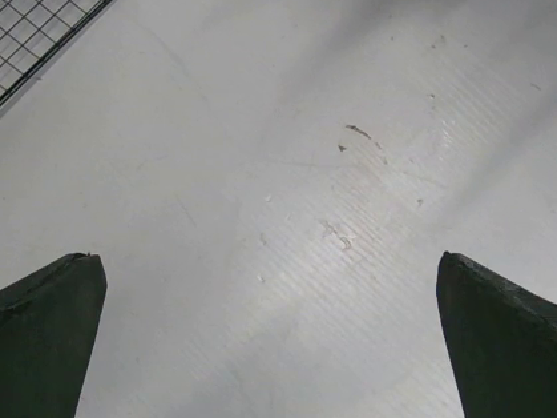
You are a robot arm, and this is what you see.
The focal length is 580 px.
<question>Kindly provide the distance between the surface at 334,56 and the surface at 254,370. Answer in a sentence.</question>
<answer>The distance from the surface at 334,56 to the surface at 254,370 is 208 mm.</answer>
<question>How far off is the surface at 230,328 from whoever took this picture? Answer in a sentence.</question>
<answer>The camera depth at the surface at 230,328 is 350 mm.</answer>
<question>Work out how far the surface at 471,47 is from the camera's viewpoint. Answer in a sentence.</question>
<answer>The image puts the surface at 471,47 at a depth of 393 mm.</answer>
<question>Where along the depth axis is the surface at 334,56, counting from the camera? Answer in a sentence.</question>
<answer>The surface at 334,56 sits 385 mm from the camera.</answer>
